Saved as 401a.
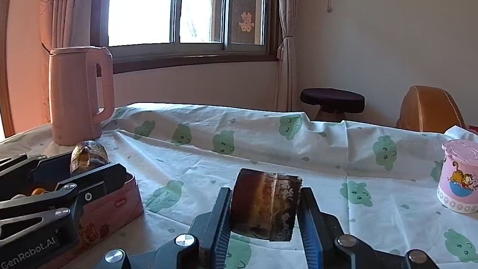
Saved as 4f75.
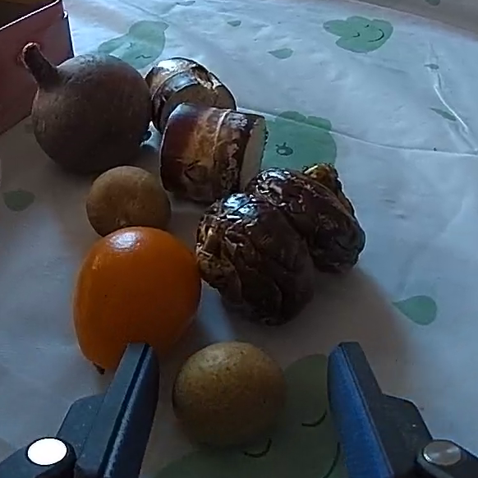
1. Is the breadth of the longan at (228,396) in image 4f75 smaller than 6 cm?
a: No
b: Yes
b
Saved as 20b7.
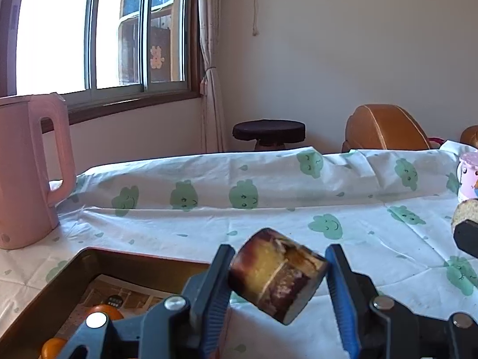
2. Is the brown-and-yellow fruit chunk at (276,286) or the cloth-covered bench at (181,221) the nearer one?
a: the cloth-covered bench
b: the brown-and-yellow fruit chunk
b
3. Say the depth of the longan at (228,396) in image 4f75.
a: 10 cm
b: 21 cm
a
